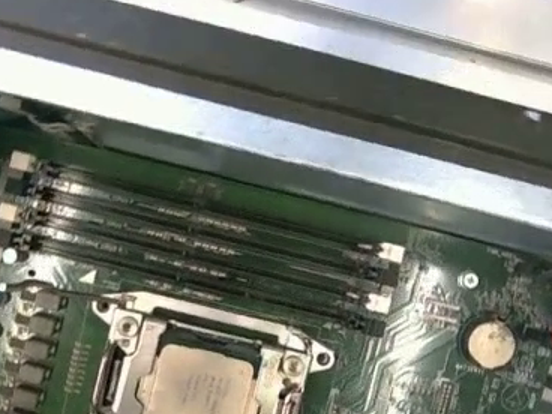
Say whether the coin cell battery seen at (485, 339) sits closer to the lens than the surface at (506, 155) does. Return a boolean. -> False
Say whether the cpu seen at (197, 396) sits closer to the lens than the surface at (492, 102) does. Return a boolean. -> False
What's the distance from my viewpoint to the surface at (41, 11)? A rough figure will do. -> 10 cm.
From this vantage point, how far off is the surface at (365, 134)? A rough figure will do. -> 10 cm.
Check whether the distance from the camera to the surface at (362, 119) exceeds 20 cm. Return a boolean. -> False
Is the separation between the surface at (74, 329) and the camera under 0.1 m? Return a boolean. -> False
